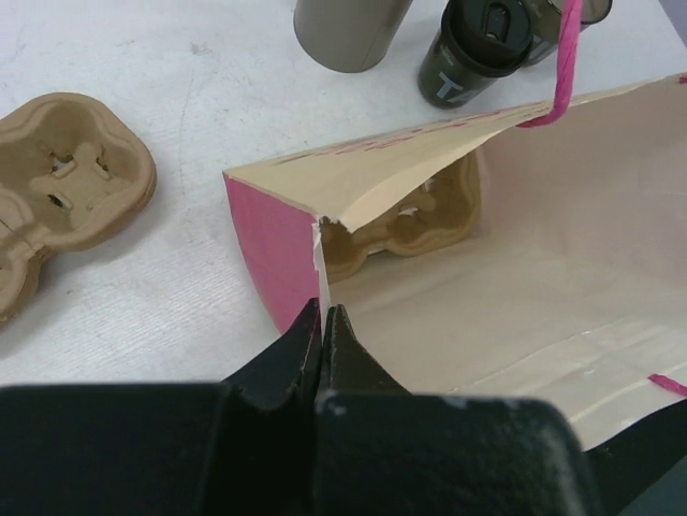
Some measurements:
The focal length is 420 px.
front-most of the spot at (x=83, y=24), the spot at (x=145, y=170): The spot at (x=145, y=170).
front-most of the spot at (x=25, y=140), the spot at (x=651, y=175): The spot at (x=651, y=175).
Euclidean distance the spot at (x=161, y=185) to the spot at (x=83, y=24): 6.6 inches.
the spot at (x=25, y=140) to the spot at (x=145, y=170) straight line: 3.4 inches.
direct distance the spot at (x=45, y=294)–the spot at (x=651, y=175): 16.8 inches.
